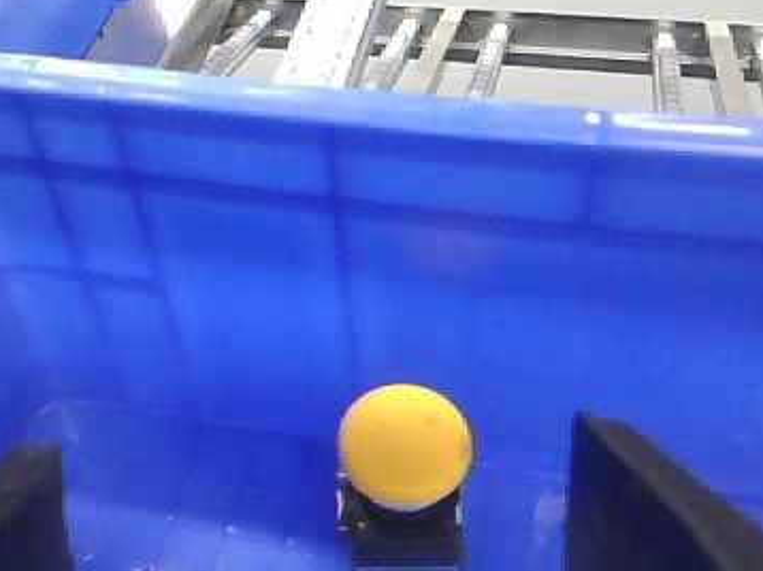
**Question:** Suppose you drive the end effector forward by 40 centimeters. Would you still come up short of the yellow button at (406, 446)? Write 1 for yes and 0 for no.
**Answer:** 0

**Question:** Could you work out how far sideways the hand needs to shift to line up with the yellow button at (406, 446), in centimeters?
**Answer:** 2.9 centimeters right

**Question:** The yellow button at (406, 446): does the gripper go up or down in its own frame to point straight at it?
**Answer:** down

